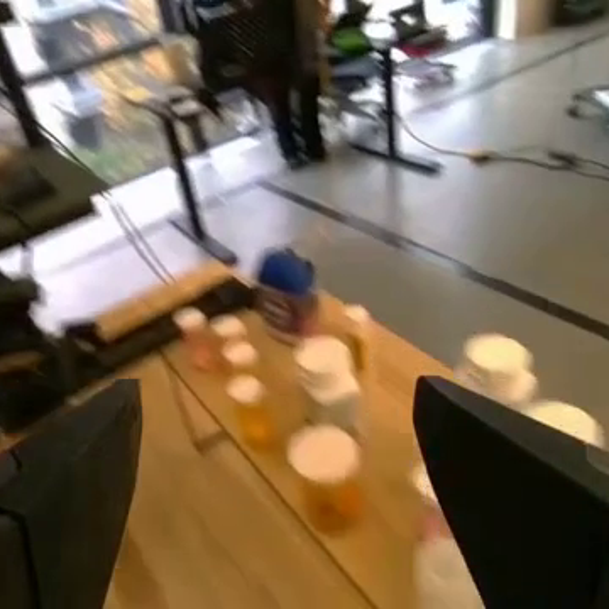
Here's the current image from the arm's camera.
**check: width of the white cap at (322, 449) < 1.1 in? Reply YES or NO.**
NO

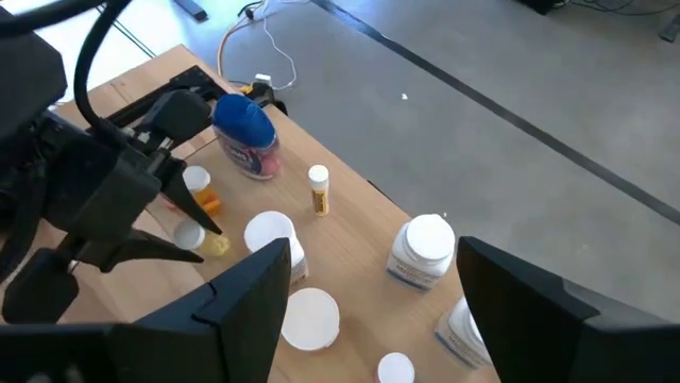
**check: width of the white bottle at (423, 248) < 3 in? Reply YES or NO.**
YES

